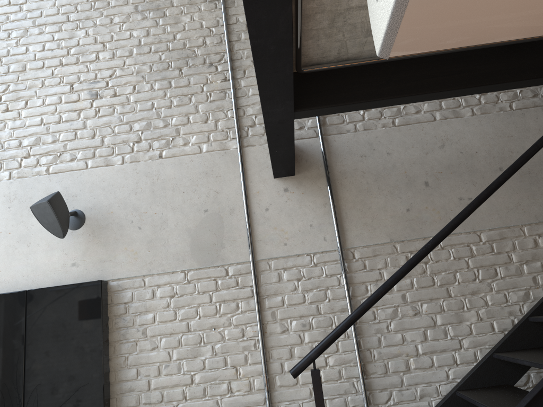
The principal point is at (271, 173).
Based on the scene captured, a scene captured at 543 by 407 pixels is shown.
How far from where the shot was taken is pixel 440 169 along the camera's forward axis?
3.14m

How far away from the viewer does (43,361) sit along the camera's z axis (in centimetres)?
284

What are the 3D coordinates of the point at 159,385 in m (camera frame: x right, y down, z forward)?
(-0.68, 1.29, 2.85)

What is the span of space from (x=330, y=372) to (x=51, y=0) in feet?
11.3

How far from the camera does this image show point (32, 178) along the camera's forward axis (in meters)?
3.28

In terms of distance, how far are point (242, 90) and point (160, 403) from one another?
2119 mm

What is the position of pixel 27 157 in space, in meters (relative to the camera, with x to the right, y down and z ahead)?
(-1.74, -0.11, 3.35)

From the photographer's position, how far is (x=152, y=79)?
3.46 meters

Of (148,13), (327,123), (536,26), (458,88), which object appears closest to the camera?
(536,26)

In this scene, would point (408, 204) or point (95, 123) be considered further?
point (95, 123)

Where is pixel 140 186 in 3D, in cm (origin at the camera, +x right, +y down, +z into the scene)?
(-90, 9, 322)

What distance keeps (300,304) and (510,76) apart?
176 centimetres

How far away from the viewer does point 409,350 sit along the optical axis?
2.84 metres

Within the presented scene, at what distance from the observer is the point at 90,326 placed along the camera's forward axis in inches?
114

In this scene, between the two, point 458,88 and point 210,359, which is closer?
point 458,88

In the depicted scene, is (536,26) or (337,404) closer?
(536,26)

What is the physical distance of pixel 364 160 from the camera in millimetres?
3189

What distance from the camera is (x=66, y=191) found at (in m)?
3.24

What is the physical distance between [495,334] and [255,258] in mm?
1527

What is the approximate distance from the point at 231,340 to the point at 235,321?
116mm

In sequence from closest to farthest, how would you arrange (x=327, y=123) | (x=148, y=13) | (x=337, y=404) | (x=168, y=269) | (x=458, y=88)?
1. (x=458, y=88)
2. (x=337, y=404)
3. (x=168, y=269)
4. (x=327, y=123)
5. (x=148, y=13)

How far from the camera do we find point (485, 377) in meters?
2.57

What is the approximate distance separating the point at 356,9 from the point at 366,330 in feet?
6.34
